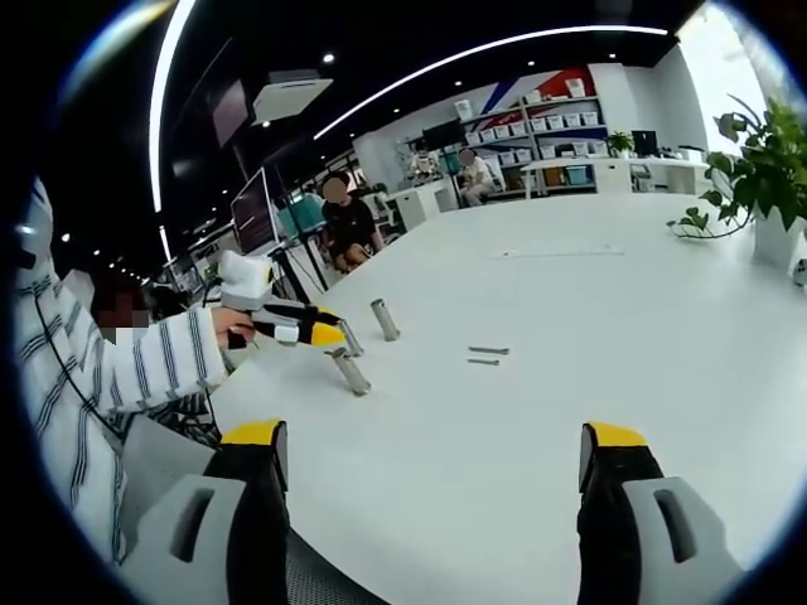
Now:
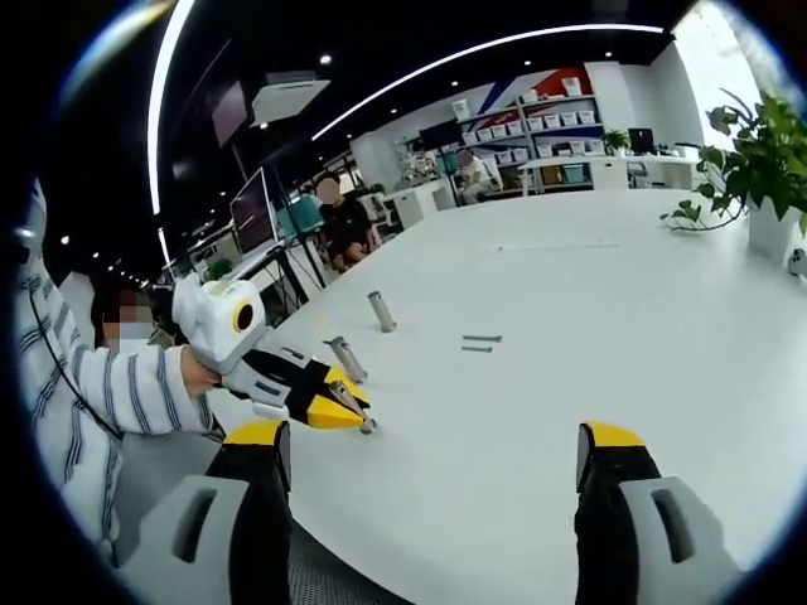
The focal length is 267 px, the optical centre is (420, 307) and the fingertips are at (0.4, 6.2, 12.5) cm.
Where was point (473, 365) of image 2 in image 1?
[479, 376]
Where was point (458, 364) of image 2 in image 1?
[463, 375]
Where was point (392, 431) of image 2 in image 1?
[394, 440]
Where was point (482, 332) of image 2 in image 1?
[489, 344]
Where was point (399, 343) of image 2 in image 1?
[403, 351]
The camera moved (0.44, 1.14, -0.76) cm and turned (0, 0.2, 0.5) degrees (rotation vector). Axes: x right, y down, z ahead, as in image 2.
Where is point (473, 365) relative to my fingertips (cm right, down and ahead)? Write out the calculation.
Match in image 1: (479, 376)
Lens distortion: too large to triangulate
Depth ≈ 28.8 cm
Right of the camera ≈ 5.9 cm
Down from the camera ≈ 6.5 cm
From the fingertips = (right, down, depth) − fingertips = (5.9, 6.5, 28.8) − (0.4, 6.2, 12.5) = (5.5, 0.3, 16.3) cm
Between the fingers? no
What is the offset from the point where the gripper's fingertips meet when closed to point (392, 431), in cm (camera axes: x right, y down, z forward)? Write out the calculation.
Match in image 1: (394, 440)
Lens distortion: too large to triangulate
Depth ≈ 24.3 cm
Right of the camera ≈ -2.8 cm
Down from the camera ≈ 12.3 cm
From the fingertips = (right, down, depth) − fingertips = (-2.8, 12.3, 24.3) − (0.4, 6.2, 12.5) = (-3.2, 6.1, 11.8) cm
Between the fingers? no
